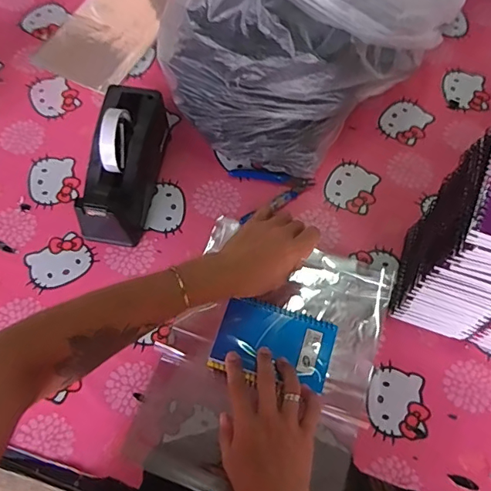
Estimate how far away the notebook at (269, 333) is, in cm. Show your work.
Endpoints: (218, 329), (329, 363)
Real span ≈ 13.6 cm
Span in pixels = √((329 − 218)² + (363 − 329)²) = 116 px
Focal length ≈ 470 px
Distance from the camera = focal length × real span ÷ span in pixels = 470 × 13.6 ÷ 116 = 55.1 cm
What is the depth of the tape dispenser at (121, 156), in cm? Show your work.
Endpoints: (144, 89), (103, 243)
Real span ≈ 21.8 cm
Span in pixels = √((144 − 103)² + (243 − 89)²) = 159 px
Distance from the camera = focal length × real span ÷ span in pixels = 470 × 21.8 ÷ 159 = 64.4 cm
